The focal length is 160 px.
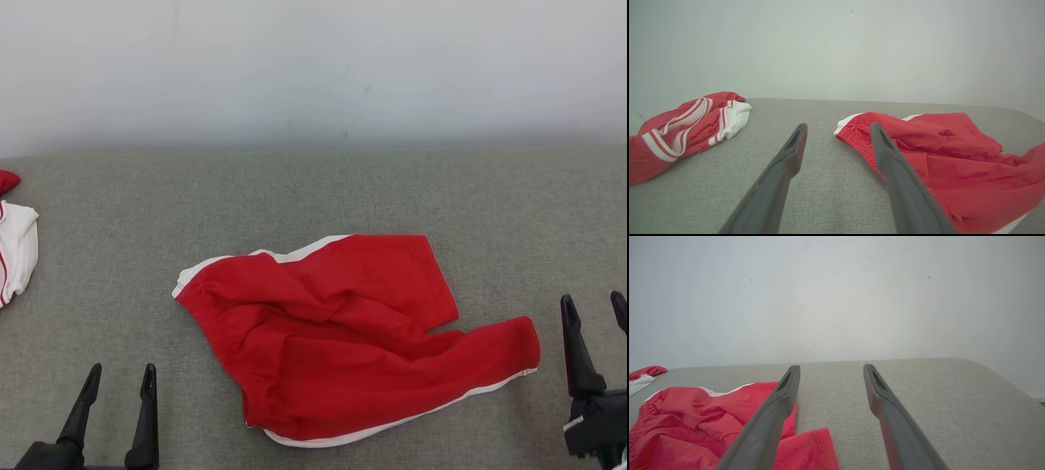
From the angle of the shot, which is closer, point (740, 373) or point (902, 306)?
point (740, 373)

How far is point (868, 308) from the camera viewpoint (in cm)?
52.9

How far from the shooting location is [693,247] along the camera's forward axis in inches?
19.83

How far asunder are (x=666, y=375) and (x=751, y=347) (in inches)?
10.65

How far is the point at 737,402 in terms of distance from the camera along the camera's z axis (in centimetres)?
25.9

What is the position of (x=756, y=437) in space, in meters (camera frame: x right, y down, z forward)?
(-0.032, 0.029, 0.062)

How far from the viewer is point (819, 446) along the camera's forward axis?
17.0 centimetres

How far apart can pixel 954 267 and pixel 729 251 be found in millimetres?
703

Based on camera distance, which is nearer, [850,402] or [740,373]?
[850,402]

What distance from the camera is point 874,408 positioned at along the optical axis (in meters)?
0.088

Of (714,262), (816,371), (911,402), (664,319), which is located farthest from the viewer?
(664,319)

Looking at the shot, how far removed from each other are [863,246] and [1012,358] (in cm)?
64.4

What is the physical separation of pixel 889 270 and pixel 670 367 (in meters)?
1.046

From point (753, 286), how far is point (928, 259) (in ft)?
1.839

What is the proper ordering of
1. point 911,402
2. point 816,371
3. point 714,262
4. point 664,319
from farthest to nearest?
1. point 664,319
2. point 714,262
3. point 816,371
4. point 911,402

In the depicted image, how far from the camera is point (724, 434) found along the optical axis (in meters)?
0.203

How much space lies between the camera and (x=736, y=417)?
0.764 ft

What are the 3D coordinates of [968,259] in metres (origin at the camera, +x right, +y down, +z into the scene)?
(0.379, -0.305, 0.442)

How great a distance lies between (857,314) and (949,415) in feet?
1.326

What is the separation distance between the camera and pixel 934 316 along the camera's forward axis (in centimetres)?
51.6

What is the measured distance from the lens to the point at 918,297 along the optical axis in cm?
49.8

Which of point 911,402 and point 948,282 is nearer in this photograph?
point 911,402

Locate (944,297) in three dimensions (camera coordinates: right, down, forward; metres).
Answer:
(0.334, -0.211, 0.491)
